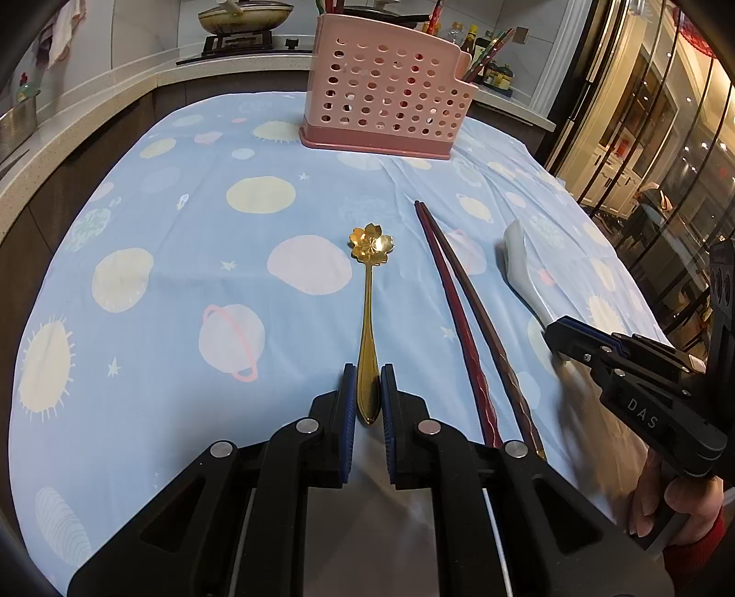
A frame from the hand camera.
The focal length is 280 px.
### what is distance between the point at <402, 444> and the point at <340, 82>
Use inches.
11.1

### Estimate the camera's range to the point at <149, 281>. Use inches.
5.1

### The point at <482, 266> is how far from the point at <451, 318>? Use inches.
2.4

### From where this photo was taken, how far away is the point at <451, 318>? Use inches.
6.3

### Distance of the point at <340, 82> from camera < 4 inches? (yes/no)
No

### Does the point at <402, 444> lie beyond 1.6 inches of the camera? (yes/no)
Yes

